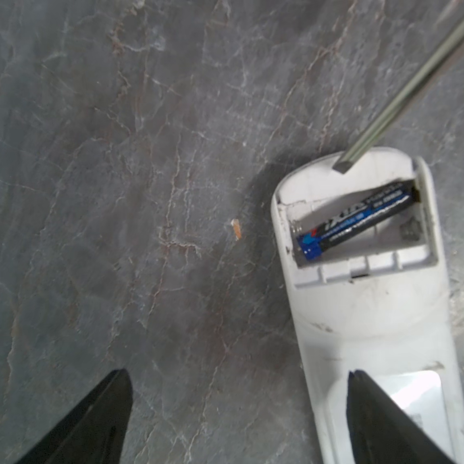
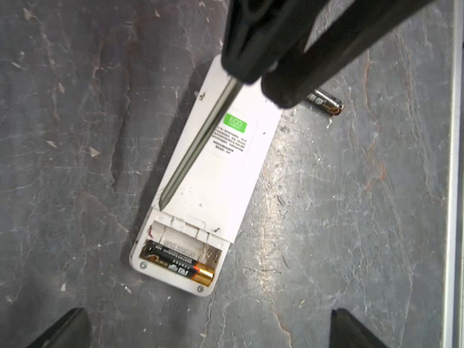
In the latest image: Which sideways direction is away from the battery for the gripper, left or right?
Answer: Right
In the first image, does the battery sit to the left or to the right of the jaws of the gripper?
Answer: Right
